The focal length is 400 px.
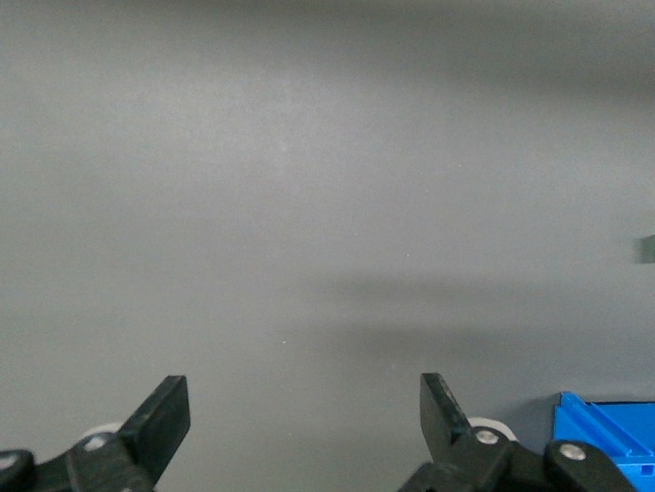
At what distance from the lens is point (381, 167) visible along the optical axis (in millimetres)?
523

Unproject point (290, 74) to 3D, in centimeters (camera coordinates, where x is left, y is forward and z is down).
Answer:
(5.2, 50.5, -22.5)

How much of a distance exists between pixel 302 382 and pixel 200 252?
0.234m

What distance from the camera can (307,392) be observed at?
571mm

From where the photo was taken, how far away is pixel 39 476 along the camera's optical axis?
100 millimetres

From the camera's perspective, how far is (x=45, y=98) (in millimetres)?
511

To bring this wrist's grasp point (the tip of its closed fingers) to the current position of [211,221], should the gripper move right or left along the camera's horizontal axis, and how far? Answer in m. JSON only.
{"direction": "left", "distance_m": 0.151}

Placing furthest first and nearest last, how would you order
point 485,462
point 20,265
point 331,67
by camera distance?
point 20,265
point 331,67
point 485,462

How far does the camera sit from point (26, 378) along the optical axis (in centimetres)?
57.0

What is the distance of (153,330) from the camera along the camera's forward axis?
1.830 ft

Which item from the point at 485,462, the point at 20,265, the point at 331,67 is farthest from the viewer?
the point at 20,265

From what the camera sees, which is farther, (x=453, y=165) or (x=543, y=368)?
(x=543, y=368)

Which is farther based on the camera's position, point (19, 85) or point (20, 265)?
point (20, 265)

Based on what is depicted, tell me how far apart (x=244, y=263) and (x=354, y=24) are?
1.118 ft

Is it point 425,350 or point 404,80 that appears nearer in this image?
point 404,80

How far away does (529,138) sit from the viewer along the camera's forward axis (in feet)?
1.695

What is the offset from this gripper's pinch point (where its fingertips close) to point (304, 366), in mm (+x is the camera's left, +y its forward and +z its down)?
(27, 400, 103)

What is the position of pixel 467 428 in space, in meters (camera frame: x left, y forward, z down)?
(-0.039, 0.112, 0.051)

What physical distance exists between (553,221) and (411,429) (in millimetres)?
355

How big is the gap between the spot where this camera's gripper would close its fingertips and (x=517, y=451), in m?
0.085

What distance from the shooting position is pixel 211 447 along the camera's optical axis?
585 millimetres

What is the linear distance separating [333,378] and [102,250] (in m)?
0.366

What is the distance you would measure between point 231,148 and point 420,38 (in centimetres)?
27.8

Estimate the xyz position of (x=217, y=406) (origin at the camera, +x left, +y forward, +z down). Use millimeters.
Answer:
(165, 575, 227)

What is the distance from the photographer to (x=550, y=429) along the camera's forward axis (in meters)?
0.578

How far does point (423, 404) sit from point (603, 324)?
539 millimetres

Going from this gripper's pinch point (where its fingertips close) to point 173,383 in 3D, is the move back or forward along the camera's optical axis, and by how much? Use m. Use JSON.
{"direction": "back", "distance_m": 0.024}
